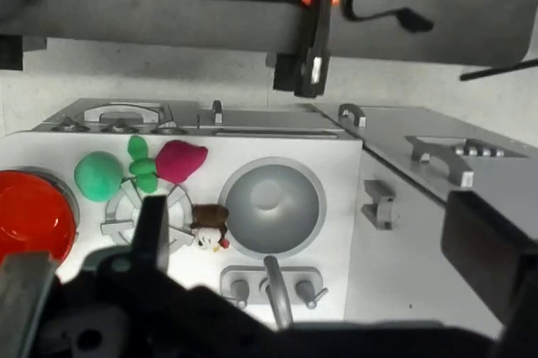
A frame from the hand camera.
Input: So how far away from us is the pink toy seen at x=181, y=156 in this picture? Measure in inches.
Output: Around 27.9 in.
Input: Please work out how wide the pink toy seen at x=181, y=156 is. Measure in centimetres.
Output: Close to 6.5 cm.
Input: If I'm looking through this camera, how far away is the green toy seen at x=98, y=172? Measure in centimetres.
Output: Estimated at 69.2 cm.
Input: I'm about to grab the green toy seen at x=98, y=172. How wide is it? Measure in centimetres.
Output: 6.7 cm, roughly.
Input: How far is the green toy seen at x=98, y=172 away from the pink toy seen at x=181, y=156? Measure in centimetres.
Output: Approximately 11.5 cm.
